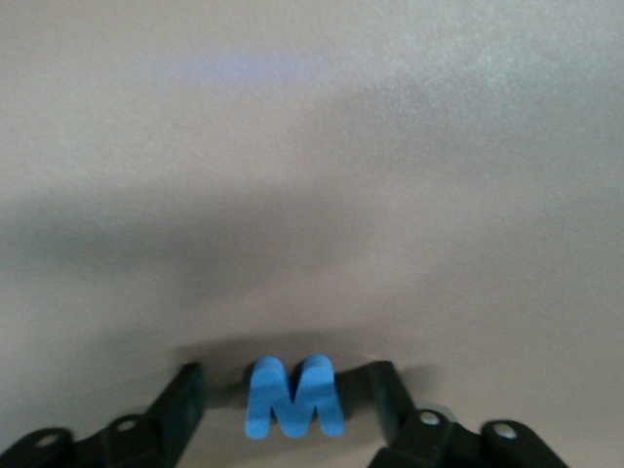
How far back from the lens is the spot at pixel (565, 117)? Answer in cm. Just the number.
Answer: 12.8
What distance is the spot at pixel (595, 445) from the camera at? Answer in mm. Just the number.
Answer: 158
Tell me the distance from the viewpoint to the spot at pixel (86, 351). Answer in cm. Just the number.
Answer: 14.8
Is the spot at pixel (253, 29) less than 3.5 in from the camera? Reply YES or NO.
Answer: NO
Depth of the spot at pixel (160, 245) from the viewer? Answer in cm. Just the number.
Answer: 13.8
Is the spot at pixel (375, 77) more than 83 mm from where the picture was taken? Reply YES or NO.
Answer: YES
